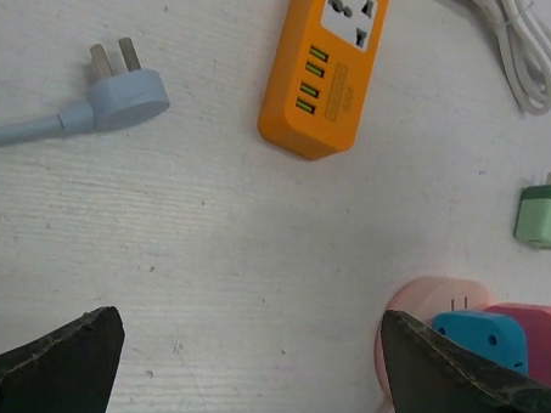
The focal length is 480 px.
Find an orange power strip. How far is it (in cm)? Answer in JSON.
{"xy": [322, 64], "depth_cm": 26.3}
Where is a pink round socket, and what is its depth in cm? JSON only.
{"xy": [426, 298], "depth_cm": 31.0}
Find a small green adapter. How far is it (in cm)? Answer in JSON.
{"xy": [547, 207], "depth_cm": 37.3}
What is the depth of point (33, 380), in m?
0.097
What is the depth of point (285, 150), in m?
0.289
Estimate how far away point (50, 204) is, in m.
0.229
